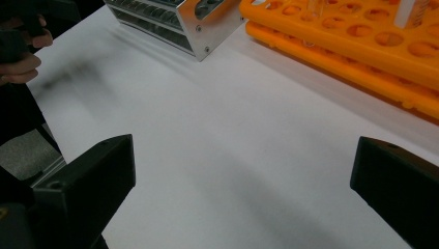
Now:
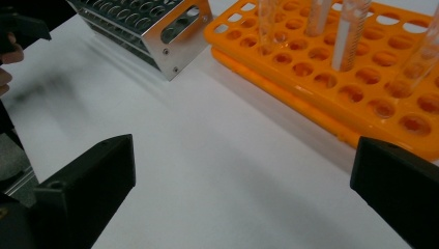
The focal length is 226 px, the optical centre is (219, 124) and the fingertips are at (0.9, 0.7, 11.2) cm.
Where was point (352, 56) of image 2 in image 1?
[422, 12]
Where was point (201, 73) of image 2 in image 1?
[234, 51]
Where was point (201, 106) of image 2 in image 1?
[236, 84]
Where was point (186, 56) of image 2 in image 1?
[218, 36]
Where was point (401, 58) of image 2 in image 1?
out of view
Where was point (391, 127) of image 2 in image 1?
out of view
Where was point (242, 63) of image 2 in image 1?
[283, 35]
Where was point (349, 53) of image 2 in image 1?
[419, 7]
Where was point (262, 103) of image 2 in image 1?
[304, 77]
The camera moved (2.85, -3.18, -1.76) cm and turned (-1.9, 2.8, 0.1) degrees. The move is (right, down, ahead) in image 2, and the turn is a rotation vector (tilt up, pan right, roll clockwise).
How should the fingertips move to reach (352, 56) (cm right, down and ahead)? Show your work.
In image 1: (422, 12)
Lens distortion: small
Without the rotation = (422, 12) rotated by (1.9, -2.8, -0.1) degrees = (406, 7)
Parallax in x = 406 - 352 = 54 px
Pixels from centre = 406 - 219 = 187 px
Depth = (focal length * move right - pixels from centre * move ahead) / parallax = (226 * 2.85 - 187 * (-1.76)) / 54 = (644.1 - (-329.12)) / 54 = 973.22 / 54 = 18.0 cm
Right of the camera = (x - centre x) * depth / focal length = (352 - 219) * 18.0 / 226 = 10.6 cm
Down from the camera = (y - centre y) * depth / focal length = (56 - 124) * 18.0 / 226 = -5.4 cm
From the fingertips = (right, down, depth) - fingertips = (10.6, -5.4, 18.0) - (0.9, 0.7, 11.2) = (9.7, -6.1, 6.8) cm
Between the fingers? no
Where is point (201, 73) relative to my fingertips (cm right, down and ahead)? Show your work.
In image 1: (234, 51)
Lens distortion: small
Without the rotation = (234, 51) rotated by (1.9, -2.8, -0.1) degrees = (223, 43)
Parallax in y = 43 - 73 = -30 px
Pixels from centre = 43 - 124 = -81 px
Depth = (focal length * move down - pixels from centre * move ahead) / parallax = (226 * (-3.18) - (-81) * (-1.76)) / (-30) = (-718.68 - 142.56) / (-30) = -861.24 / (-30) = 28.7 cm
Right of the camera = (x - centre x) * depth / focal length = (201 - 219) * 28.7 / 226 = -2.3 cm
Down from the camera = (y - centre y) * depth / focal length = (73 - 124) * 28.7 / 226 = -6.5 cm
From the fingertips = (right, down, depth) - fingertips = (-2.3, -6.5, 28.7) - (0.9, 0.7, 11.2) = (-3.2, -7.2, 17.5) cm
Between the fingers? no
